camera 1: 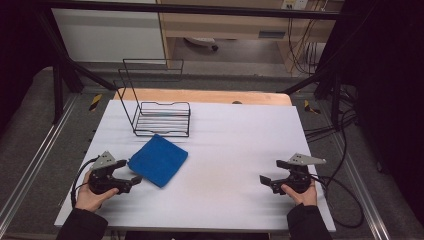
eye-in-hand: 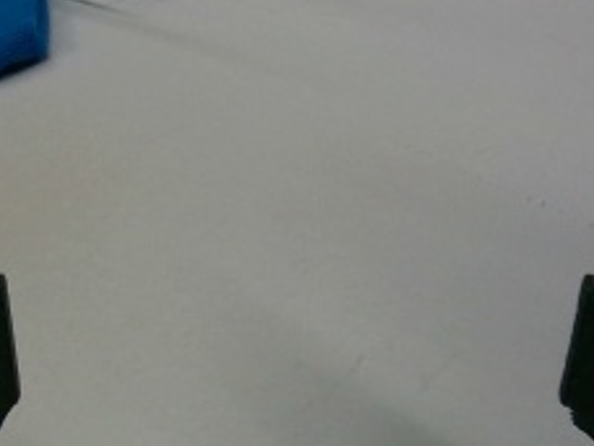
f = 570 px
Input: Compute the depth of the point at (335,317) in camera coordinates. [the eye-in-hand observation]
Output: It's 16.8 cm away.
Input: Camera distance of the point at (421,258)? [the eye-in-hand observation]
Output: 17.8 cm.
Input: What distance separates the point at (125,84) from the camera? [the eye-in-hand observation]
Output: About 27.8 cm.
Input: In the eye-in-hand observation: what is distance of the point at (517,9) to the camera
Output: About 26.4 cm from the camera.
